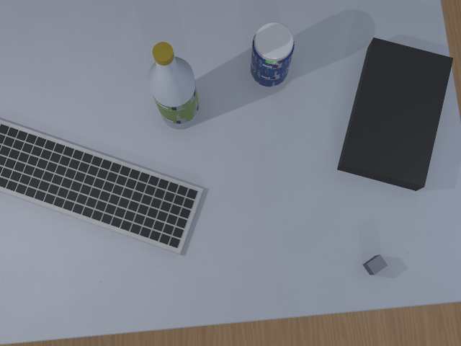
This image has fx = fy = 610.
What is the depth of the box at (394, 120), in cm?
114.5
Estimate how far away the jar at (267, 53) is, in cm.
105.2
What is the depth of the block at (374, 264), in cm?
112.4
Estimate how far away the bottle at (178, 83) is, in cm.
97.6
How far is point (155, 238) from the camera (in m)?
1.114
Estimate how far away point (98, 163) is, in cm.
114.0
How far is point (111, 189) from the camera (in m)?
1.131
